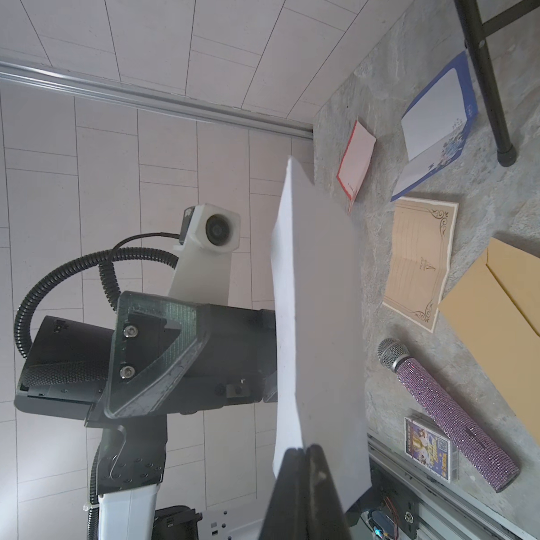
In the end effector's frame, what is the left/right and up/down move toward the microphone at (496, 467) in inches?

right by 9.1, down by 10.0

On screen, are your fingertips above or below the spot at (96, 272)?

below

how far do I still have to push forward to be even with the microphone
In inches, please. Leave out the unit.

6.8

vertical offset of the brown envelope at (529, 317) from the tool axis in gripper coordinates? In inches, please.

down by 3.9

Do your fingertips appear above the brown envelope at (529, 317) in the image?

no

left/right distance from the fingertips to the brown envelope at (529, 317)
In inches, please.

right by 10.3

